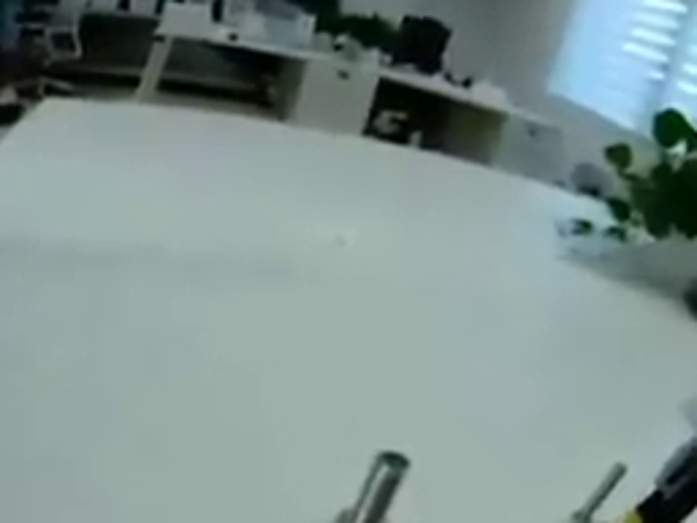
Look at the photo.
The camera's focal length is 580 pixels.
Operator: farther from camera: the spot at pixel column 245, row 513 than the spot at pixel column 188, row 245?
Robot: no
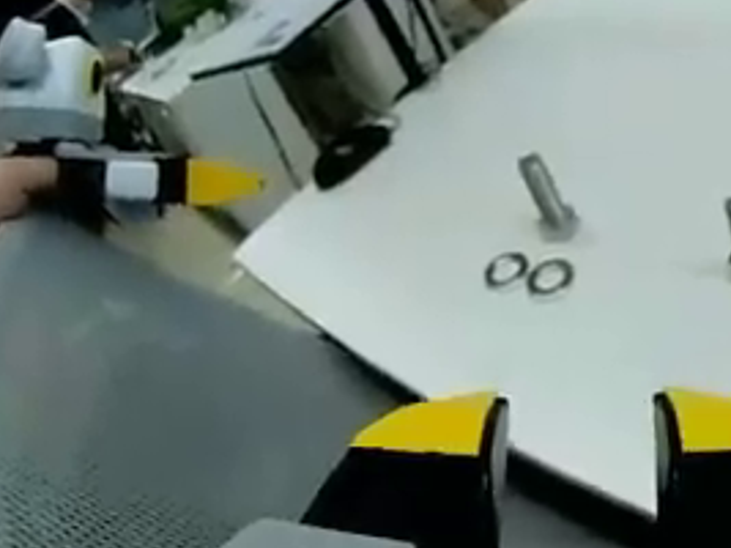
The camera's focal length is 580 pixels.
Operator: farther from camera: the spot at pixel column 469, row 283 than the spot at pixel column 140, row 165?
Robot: yes
